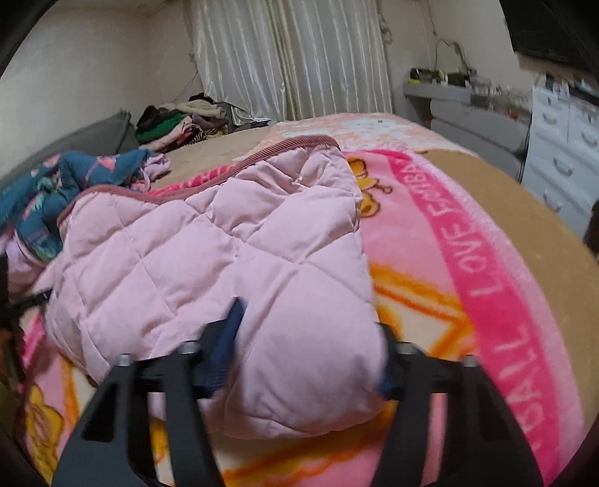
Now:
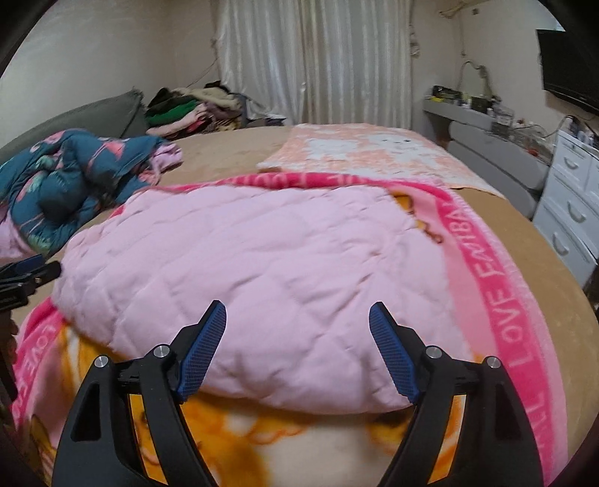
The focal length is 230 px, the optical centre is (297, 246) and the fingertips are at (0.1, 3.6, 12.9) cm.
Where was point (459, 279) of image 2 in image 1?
[407, 219]
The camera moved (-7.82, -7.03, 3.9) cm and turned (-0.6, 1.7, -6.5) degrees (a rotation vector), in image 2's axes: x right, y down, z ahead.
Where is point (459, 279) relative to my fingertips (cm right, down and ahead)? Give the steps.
Same point in image 1: (407, 219)
Lens distortion: too large to triangulate
Depth ≈ 26.1 cm
Right of the camera ≈ 22.7 cm
Down from the camera ≈ 4.7 cm
Offset = (right, down, depth) − fingertips = (22.7, 4.7, 26.1) − (0.1, 3.6, 12.9) = (22.6, 1.1, 13.2) cm
Is that point where the fingertips would close? no
